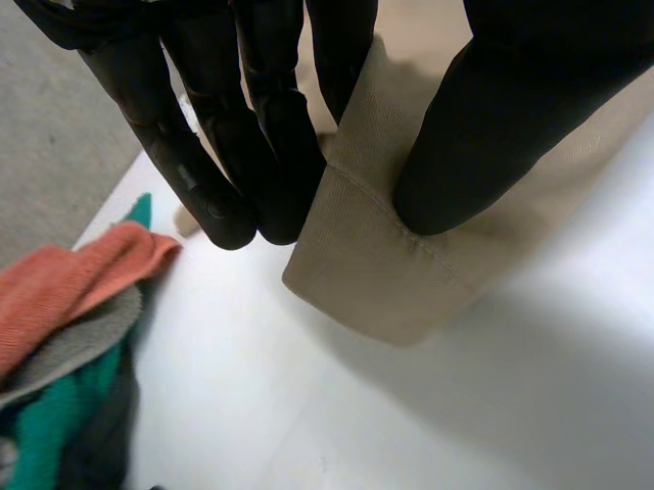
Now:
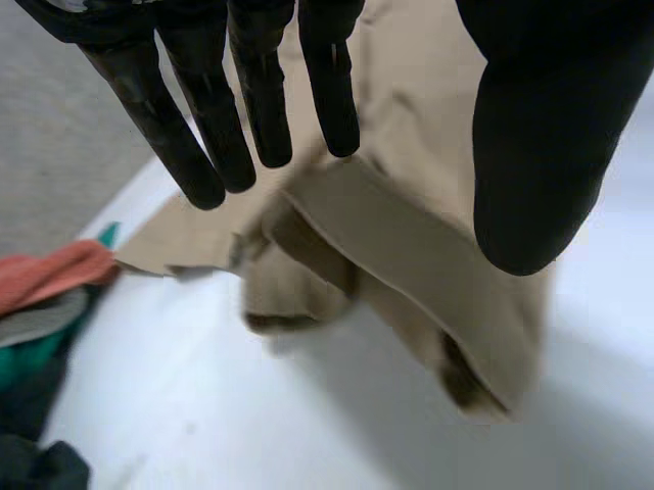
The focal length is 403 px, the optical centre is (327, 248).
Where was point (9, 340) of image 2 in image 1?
[68, 365]
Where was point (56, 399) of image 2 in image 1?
[137, 429]
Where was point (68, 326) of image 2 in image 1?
[128, 332]
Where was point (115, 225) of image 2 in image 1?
[148, 196]
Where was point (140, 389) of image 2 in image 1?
[257, 432]
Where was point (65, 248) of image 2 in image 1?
[105, 237]
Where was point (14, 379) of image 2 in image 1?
[85, 414]
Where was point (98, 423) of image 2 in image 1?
[208, 474]
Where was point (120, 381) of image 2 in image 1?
[222, 416]
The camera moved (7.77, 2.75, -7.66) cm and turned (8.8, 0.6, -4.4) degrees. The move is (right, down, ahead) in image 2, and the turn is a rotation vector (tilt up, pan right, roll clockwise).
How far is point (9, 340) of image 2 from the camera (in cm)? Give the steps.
In image 1: (68, 365)
Lens distortion: small
With the camera's turn undone = (68, 365) rotated by (-8.8, -0.6, 4.4) degrees = (36, 415)
Parallax in y = 415 - 340 = 75 px
Pixels from centre = 415 - 248 = 167 px
Depth = (focal length × move down - pixels from centre × move ahead) / parallax = (403 × 2.75 - 167 × (-7.66)) / 75 = (1108.25 - (-1279.22)) / 75 = 2387.47 / 75 = 31.8 cm
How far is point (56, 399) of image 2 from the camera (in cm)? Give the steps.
In image 1: (137, 429)
Lens distortion: small
With the camera's turn undone = (137, 429) rotated by (-8.8, -0.6, 4.4) degrees = (98, 493)
Parallax in y = 493 - 399 = 94 px
Pixels from centre = 493 - 248 = 245 px
Depth = (focal length × move down - pixels from centre × move ahead) / parallax = (403 × 2.75 - 245 × (-7.66)) / 94 = (1108.25 - (-1876.7)) / 94 = 2984.95 / 94 = 31.8 cm
